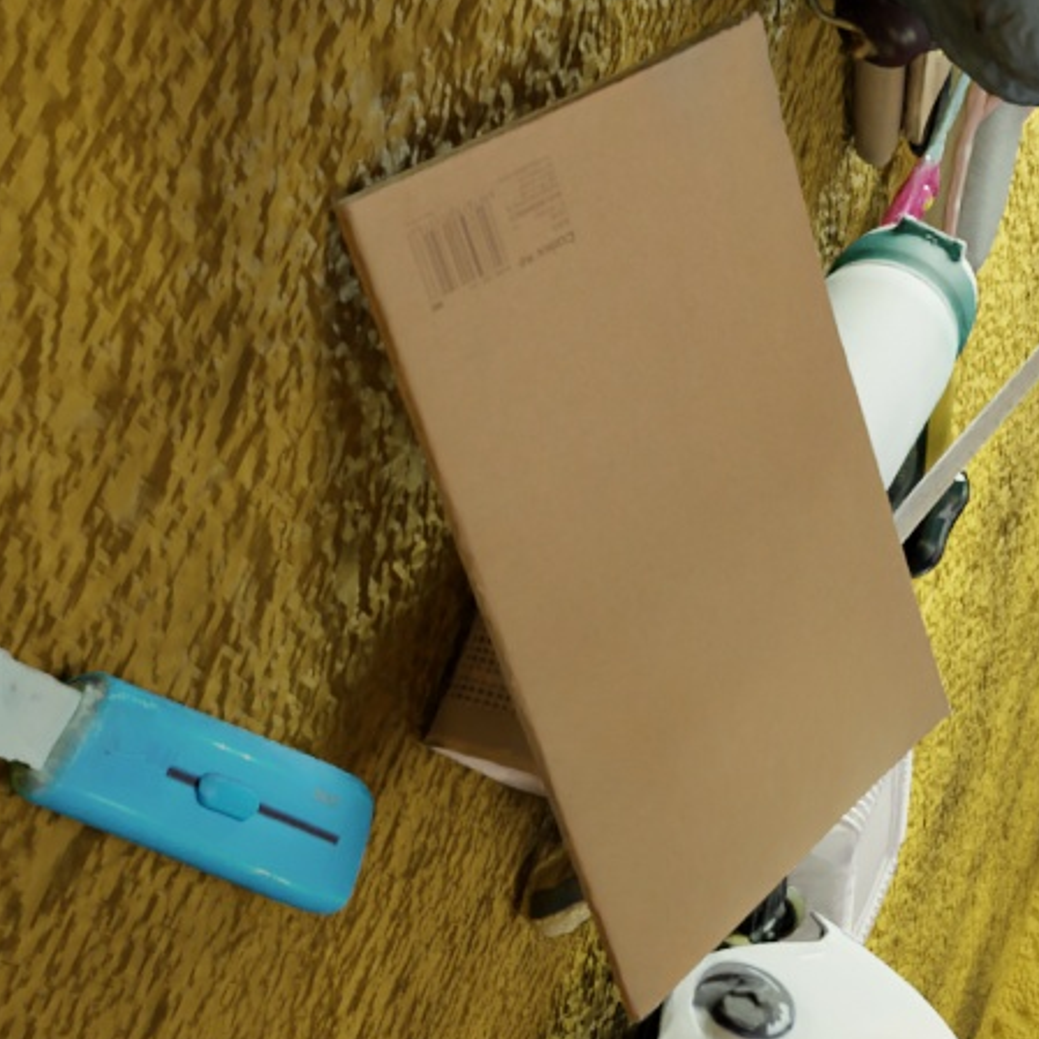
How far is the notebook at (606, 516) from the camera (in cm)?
53.4
